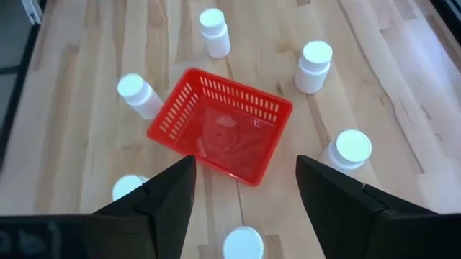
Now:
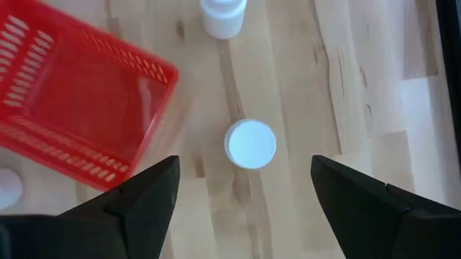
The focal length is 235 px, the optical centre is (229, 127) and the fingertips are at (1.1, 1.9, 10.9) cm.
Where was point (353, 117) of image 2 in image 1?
[426, 143]
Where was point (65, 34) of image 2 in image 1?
[206, 94]
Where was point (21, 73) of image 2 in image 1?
[180, 117]
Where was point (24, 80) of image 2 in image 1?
[180, 122]
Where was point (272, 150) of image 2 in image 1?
[368, 153]
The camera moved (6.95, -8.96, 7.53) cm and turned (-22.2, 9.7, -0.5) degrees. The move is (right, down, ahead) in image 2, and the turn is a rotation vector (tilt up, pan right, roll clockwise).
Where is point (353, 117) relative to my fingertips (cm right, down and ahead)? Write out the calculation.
Same point in image 1: (426, 143)
Lens distortion: small
Corrected for the turn = (426, 143) rotated by (22.2, -9.7, 0.5) degrees = (373, 54)
Disparity in y = 54 - 117 = -63 px
Pixels from centre = 54 - 127 = -73 px
Depth = (focal length * move down - pixels from centre * move ahead) / disparity = (235 * (-8.96) - (-73) * 7.53) / (-63) = (-2105.6 - (-549.69)) / (-63) = -1555.91 / (-63) = 24.7 cm
Right of the camera = (x - centre x) * depth / focal length = (353 - 229) * 24.7 / 235 = 13.0 cm
Down from the camera = (y - centre y) * depth / focal length = (117 - 127) * 24.7 / 235 = -1.1 cm
Offset = (right, down, depth) - fingertips = (13.0, -1.1, 24.7) - (1.1, 1.9, 10.9) = (11.9, -3.0, 13.8) cm
Between the fingers? no
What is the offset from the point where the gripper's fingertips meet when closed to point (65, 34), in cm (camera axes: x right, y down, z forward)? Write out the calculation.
Same point in image 1: (206, 94)
Lens distortion: small
Corrected for the turn = (206, 94) rotated by (22.2, -9.7, 0.5) degrees = (158, -14)
Disparity in x = 158 - 65 = 93 px
Pixels from centre = 158 - 229 = -71 px
Depth = (focal length * move right - pixels from centre * move ahead) / disparity = (235 * 6.95 - (-71) * 7.53) / 93 = (1633.25 - (-534.63)) / 93 = 2167.88 / 93 = 23.3 cm
Right of the camera ≈ -16.5 cm
Down from the camera ≈ -9.3 cm
Offset = (right, down, depth) - fingertips = (-16.5, -9.3, 23.3) - (1.1, 1.9, 10.9) = (-17.6, -11.2, 12.4) cm
Between the fingers? no
